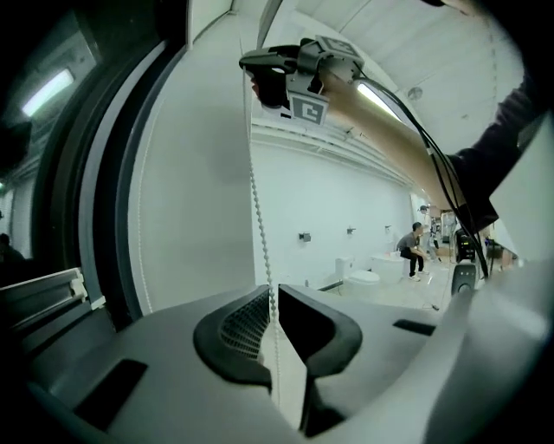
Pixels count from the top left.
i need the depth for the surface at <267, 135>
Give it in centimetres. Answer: 177
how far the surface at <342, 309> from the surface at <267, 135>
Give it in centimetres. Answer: 219
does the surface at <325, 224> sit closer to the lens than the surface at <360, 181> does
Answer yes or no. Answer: Yes
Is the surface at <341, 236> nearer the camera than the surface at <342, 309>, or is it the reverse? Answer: surface at <342, 309>
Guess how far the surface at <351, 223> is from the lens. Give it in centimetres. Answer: 244
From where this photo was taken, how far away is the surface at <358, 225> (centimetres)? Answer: 252
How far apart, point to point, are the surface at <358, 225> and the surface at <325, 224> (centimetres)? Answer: 93
